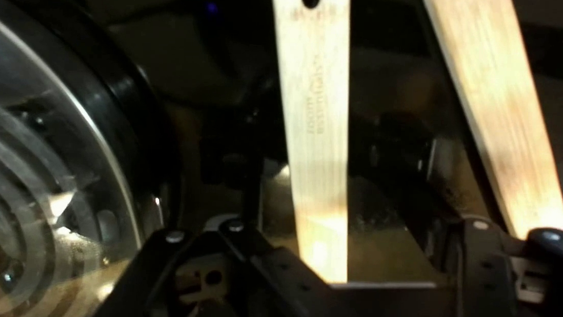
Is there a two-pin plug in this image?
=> no
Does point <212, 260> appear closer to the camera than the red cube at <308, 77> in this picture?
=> red cube not visible
